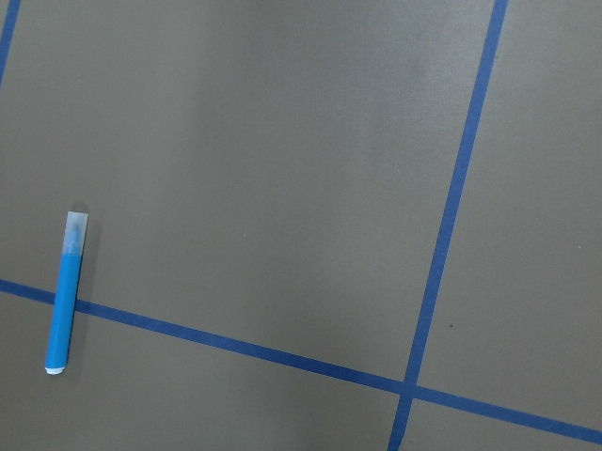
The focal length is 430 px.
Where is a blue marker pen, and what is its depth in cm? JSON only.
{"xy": [66, 295], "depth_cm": 35.1}
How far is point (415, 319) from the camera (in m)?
0.342
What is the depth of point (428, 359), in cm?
34.0
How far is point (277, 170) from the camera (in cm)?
35.4
